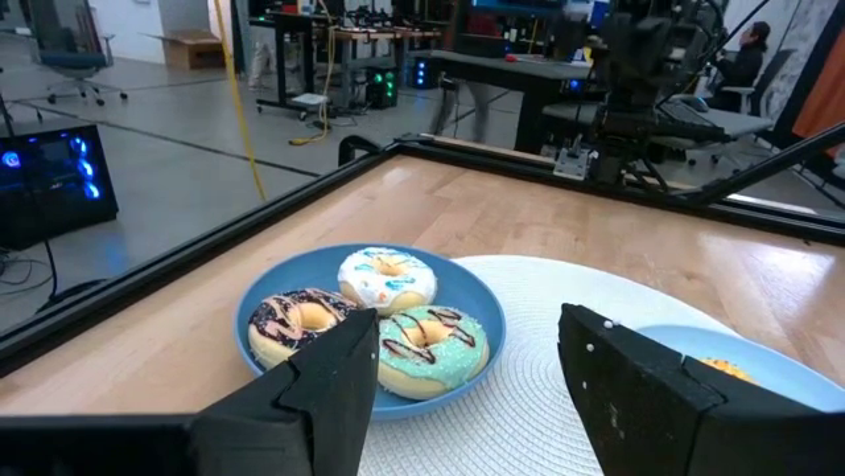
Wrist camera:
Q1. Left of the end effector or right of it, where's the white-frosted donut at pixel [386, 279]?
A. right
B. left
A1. B

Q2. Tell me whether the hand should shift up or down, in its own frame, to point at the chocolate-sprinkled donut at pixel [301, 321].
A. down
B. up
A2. A

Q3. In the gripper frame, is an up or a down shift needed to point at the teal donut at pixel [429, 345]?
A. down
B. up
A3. A

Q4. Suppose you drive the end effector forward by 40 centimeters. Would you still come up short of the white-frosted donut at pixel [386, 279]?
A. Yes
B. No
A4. B

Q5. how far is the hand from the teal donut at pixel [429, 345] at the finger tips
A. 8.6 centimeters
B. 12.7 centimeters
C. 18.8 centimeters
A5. C

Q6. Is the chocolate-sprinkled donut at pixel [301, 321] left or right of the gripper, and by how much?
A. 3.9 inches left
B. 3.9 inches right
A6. A

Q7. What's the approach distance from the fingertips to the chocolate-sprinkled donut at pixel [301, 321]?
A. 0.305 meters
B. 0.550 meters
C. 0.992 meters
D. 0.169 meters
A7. D

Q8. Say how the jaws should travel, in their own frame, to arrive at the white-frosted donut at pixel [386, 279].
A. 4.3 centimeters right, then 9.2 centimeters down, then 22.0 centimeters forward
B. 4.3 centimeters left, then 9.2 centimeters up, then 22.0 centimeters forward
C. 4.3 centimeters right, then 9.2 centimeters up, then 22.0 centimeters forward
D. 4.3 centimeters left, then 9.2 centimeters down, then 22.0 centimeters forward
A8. D

